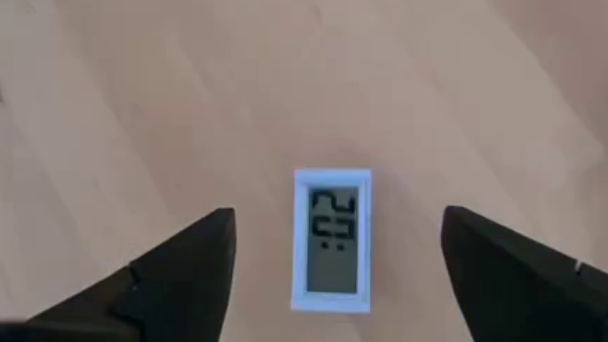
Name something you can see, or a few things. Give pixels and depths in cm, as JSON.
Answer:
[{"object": "digital display", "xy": [333, 241], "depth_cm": 20.3}]

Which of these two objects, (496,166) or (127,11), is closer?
(496,166)

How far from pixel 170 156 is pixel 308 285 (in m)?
0.093

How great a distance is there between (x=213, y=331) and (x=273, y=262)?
0.418 feet

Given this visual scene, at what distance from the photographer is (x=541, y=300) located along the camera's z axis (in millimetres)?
71

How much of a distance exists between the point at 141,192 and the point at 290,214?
76 millimetres

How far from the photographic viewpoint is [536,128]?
0.209 metres

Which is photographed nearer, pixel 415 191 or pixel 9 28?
pixel 415 191

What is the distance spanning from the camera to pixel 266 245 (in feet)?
0.714

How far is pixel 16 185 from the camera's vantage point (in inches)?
9.17

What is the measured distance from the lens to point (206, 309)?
8.5 centimetres

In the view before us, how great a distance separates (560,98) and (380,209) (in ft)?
0.321

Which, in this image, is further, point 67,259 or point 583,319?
point 67,259

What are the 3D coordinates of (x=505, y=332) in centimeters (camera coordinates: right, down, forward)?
(3.6, 2.9, 8.2)

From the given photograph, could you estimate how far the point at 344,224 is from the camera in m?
0.204

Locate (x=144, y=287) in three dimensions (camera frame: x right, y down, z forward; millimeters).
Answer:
(-24, 17, 67)

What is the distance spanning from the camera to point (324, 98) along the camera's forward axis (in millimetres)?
220

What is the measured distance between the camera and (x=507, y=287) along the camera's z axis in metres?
0.081
